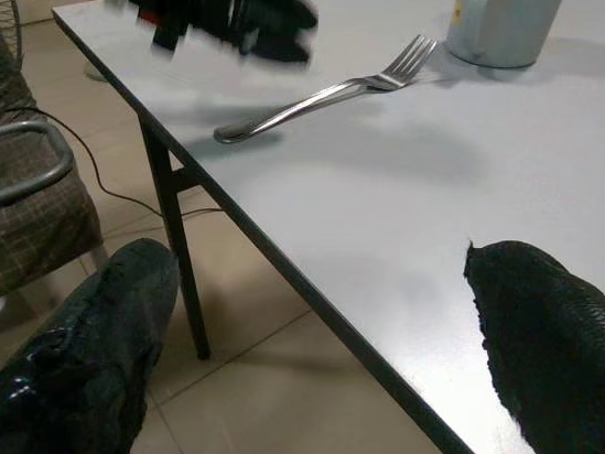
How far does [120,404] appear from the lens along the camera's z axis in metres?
0.07

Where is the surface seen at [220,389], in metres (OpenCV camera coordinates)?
(-0.158, 0.314, 0.858)

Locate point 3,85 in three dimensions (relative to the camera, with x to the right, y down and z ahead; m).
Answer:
(-0.479, -0.227, 0.701)

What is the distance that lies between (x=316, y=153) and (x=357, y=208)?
58 mm

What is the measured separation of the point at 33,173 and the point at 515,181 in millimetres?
748

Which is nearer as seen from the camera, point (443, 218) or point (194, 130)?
point (443, 218)

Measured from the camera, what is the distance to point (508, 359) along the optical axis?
0.271 ft

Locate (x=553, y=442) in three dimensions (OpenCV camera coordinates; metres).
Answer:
(0.039, 0.034, 0.071)

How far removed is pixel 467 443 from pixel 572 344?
4.93 inches

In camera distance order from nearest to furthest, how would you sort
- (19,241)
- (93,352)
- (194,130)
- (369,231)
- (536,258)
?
(93,352)
(536,258)
(369,231)
(194,130)
(19,241)

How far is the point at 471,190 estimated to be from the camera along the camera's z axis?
0.902 ft

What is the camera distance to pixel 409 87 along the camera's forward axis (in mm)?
361

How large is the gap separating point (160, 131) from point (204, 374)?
655 millimetres

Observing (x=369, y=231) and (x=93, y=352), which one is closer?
(x=93, y=352)

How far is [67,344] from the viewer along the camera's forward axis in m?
0.06

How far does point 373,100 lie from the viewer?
348 millimetres

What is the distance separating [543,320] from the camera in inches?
2.92

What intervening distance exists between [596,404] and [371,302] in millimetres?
159

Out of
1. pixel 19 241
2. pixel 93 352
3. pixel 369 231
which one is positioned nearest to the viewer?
pixel 93 352

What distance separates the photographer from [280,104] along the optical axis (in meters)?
0.35

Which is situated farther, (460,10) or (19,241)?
(19,241)

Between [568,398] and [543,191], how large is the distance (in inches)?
9.26

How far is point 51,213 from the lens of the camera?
2.332 ft
